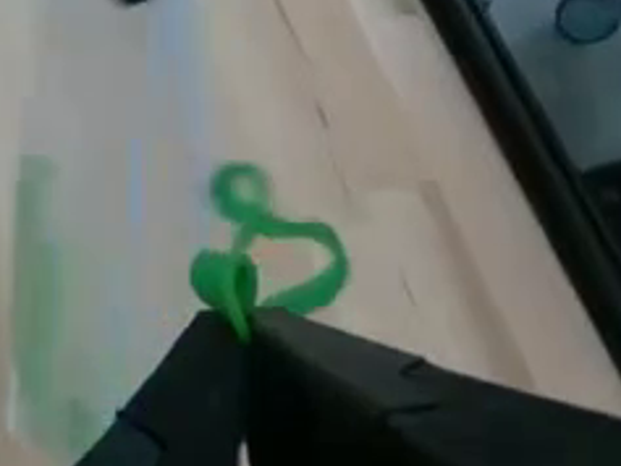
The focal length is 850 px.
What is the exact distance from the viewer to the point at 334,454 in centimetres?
7.2

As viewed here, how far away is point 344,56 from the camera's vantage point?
450mm

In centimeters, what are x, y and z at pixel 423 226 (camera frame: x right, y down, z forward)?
(5.1, -0.4, 42.0)

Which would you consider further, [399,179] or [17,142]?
[399,179]

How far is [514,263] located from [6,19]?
0.268 meters

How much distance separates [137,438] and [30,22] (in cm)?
33.7

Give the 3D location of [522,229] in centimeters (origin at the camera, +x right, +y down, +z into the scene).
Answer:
(10.3, -0.3, 45.2)

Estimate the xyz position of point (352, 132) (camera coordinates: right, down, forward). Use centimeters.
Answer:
(1.9, -5.0, 42.7)

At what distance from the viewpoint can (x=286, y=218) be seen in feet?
1.257

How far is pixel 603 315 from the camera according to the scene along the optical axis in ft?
1.446

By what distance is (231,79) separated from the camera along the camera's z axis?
1.331 feet

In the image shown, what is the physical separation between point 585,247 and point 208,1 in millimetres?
222

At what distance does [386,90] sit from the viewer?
452mm

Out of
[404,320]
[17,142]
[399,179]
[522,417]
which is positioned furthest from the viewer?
[399,179]

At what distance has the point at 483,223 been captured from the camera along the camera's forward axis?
0.440m

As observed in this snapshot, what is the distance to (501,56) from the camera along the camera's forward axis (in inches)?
19.00

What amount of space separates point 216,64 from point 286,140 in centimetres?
5.0

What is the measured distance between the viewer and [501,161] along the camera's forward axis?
46.8 centimetres

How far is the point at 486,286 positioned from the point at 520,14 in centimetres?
149.0

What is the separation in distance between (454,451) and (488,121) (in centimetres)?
43.4

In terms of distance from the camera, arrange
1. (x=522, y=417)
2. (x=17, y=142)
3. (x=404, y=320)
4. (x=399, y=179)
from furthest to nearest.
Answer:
1. (x=399, y=179)
2. (x=404, y=320)
3. (x=17, y=142)
4. (x=522, y=417)
